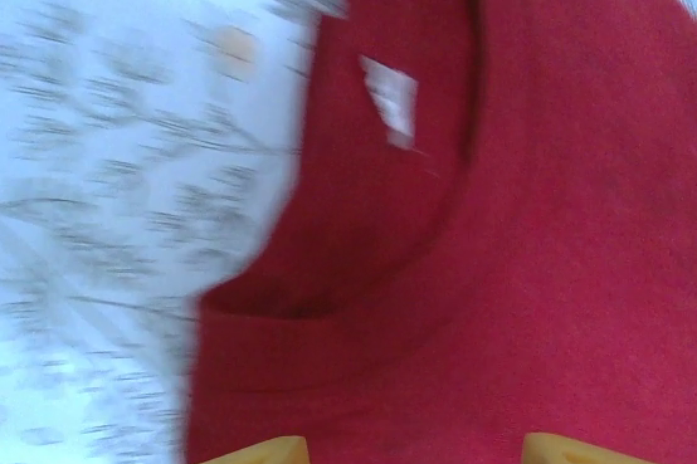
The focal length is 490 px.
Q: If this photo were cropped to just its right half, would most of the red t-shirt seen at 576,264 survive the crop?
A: yes
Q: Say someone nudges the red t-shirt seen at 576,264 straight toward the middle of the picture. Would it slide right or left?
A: left
